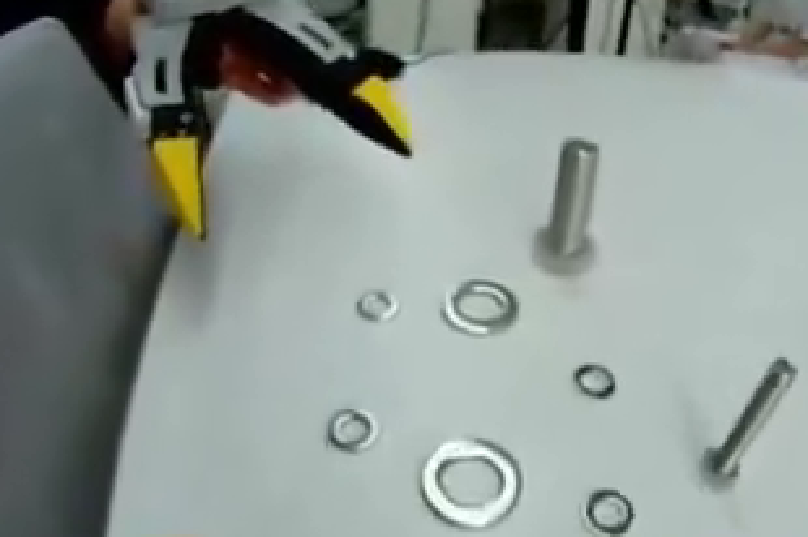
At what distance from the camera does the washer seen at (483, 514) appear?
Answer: 18.3cm
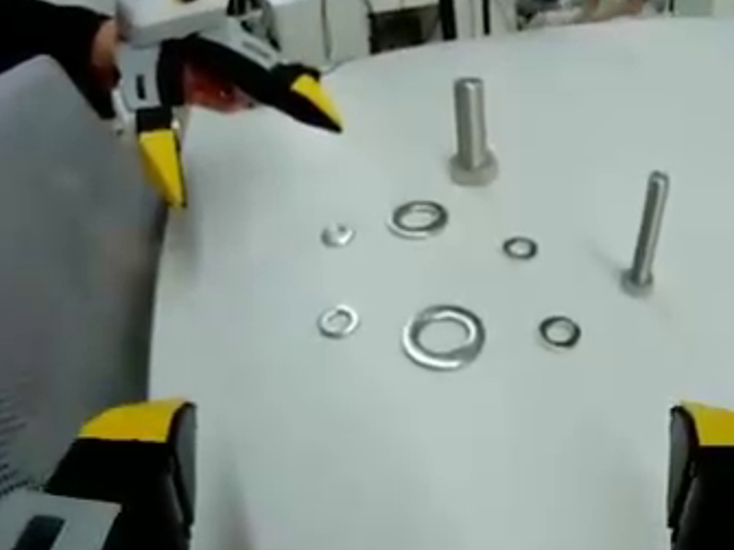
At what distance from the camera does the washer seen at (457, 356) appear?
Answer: 18.8cm
